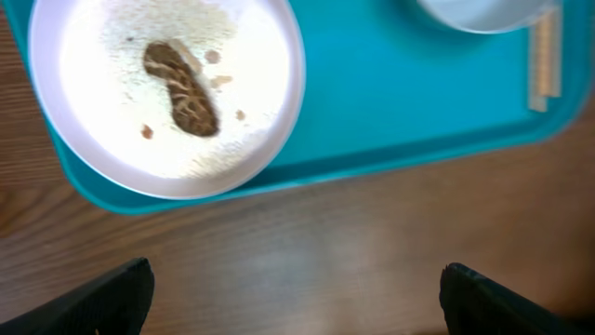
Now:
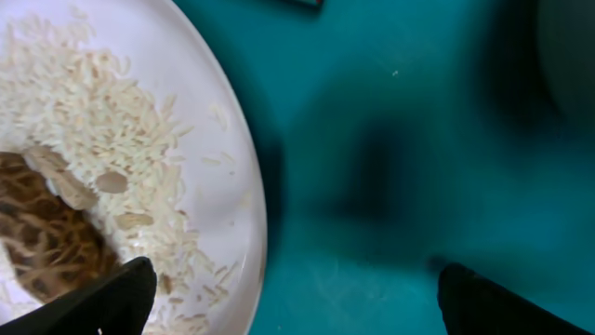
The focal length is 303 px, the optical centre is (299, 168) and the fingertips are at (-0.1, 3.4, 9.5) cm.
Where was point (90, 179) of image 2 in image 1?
[201, 55]
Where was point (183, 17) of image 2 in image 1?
out of view
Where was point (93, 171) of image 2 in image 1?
[202, 51]
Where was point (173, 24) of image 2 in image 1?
out of view
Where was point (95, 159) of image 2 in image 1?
[204, 45]
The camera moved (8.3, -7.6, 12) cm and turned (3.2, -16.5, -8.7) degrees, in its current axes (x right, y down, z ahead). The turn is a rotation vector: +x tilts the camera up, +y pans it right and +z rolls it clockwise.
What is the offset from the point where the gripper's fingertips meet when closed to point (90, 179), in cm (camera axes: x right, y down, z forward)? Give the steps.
Match in image 1: (201, 55)
Lens distortion: small
Corrected for the turn = (201, 55) rotated by (-3.2, 16.5, 8.7) degrees = (308, 72)
Shift in x = 308 - 90 = 218 px
Pixels from centre = 308 - 299 = 9 px
Depth = (focal length * move right - pixels from centre * move ahead) / shift = (303 * 8.3 - 9 * 12) / 218 = (2514.9 - 108) / 218 = 2406.9 / 218 = 11.0 cm
Right of the camera = (x - centre x) * depth / focal length = (90 - 299) * 11.0 / 303 = -7.6 cm
Down from the camera = (y - centre y) * depth / focal length = (179 - 168) * 11.0 / 303 = 0.4 cm
From the fingertips = (right, down, depth) - fingertips = (-7.6, 0.4, 11.0) - (-0.1, 3.4, 9.5) = (-7.5, -3.0, 1.5) cm
Is that point where the fingertips would close? no
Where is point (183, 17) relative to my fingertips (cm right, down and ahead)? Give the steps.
Match in image 1: out of view, so can't triangulate
Depth ≈ 10.1 cm
Right of the camera = (x - centre x) * depth / focal length = (183 - 299) * 10.1 / 303 = -3.9 cm
Down from the camera = (y - centre y) * depth / focal length = (17 - 168) * 10.1 / 303 = -5.0 cm
From the fingertips = (right, down, depth) - fingertips = (-3.9, -5.0, 10.1) - (-0.1, 3.4, 9.5) = (-3.8, -8.4, 0.6) cm
Is that point where the fingertips would close? no
